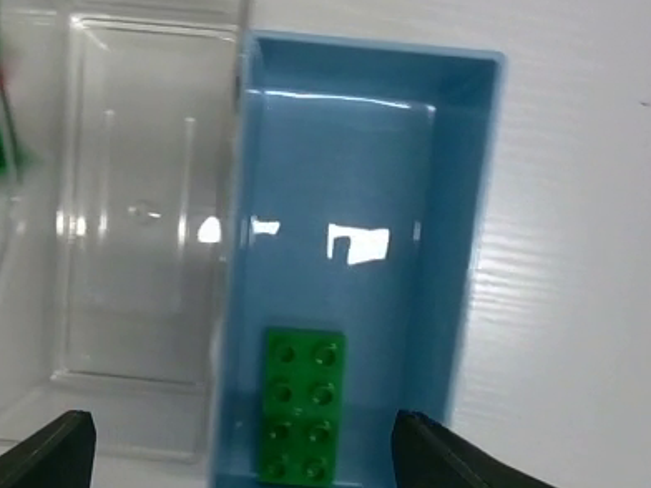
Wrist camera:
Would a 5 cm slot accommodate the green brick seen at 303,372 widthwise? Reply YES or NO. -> YES.
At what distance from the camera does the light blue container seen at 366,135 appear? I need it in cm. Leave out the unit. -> 25.3
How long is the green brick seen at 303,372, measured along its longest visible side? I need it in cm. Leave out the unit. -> 6.5
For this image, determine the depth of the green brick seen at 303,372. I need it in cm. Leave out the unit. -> 25.9
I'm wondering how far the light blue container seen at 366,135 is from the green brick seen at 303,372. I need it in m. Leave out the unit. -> 0.096
